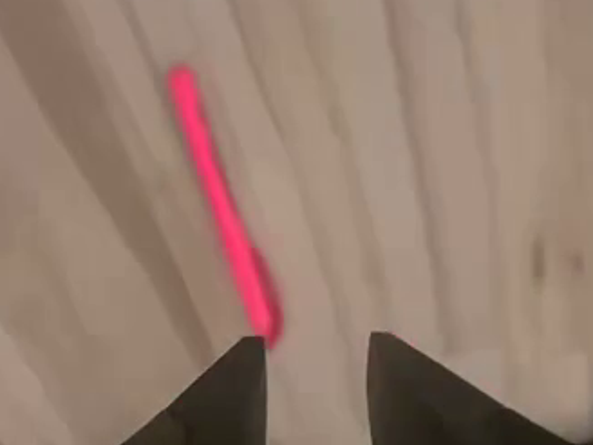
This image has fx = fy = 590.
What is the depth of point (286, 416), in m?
0.321
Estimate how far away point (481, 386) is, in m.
0.319
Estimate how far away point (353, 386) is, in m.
0.314
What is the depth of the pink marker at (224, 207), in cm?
27.6
